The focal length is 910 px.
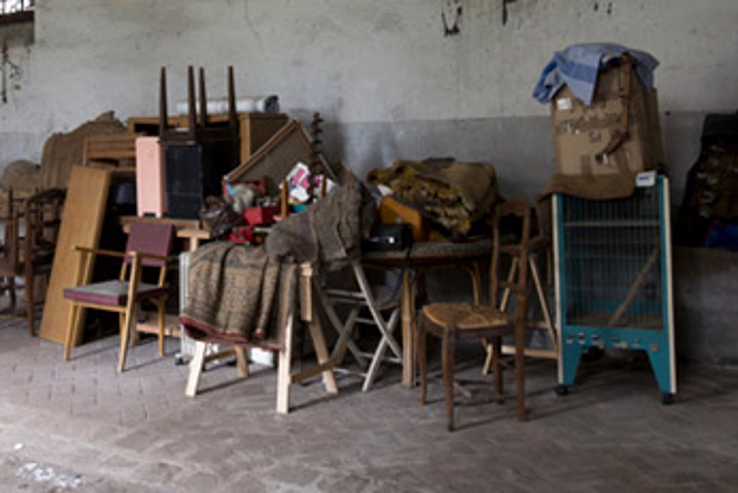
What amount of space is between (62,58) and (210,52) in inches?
73.7

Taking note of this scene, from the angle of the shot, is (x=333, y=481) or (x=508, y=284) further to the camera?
(x=508, y=284)

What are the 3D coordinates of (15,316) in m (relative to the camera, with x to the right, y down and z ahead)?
(-2.91, 0.58, 7.31)

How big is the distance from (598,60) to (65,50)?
573 cm

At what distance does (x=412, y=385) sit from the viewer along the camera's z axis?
5.53 meters

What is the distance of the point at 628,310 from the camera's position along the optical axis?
18.1 ft

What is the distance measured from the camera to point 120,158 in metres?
6.99

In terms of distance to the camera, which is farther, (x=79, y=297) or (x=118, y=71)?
(x=118, y=71)

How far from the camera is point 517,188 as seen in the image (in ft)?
22.6

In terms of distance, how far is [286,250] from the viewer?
5054mm

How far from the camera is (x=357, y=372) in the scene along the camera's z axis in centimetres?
575

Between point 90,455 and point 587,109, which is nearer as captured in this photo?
point 90,455

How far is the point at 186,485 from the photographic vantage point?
13.2 feet

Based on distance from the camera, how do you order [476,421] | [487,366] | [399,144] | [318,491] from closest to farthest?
[318,491] → [476,421] → [487,366] → [399,144]

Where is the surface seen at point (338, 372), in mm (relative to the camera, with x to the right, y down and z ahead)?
(-212, 771, 5821)

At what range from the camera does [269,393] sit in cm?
535

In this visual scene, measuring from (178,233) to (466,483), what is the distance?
269cm

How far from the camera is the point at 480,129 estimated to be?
22.8 feet

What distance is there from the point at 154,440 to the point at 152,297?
1.54m

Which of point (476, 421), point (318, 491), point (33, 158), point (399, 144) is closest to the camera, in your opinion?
point (318, 491)

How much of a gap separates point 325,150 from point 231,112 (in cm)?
135

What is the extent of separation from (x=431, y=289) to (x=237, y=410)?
2.43m

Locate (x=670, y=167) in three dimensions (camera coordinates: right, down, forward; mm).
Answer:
(2034, -561, 6490)
